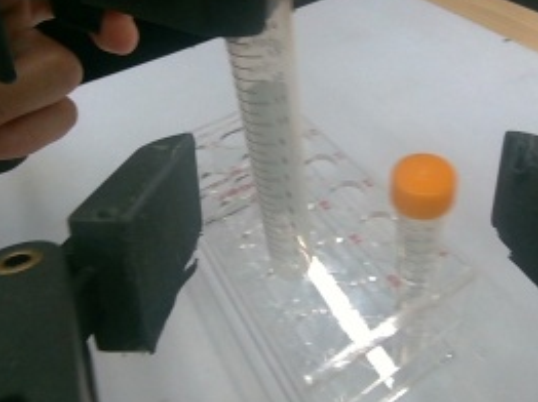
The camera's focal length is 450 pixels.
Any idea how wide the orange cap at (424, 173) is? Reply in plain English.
The orange cap at (424, 173) is approximately 2.0 cm in width.
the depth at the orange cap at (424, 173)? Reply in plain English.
The z-distance from the camera to the orange cap at (424, 173) is 14.2 cm.
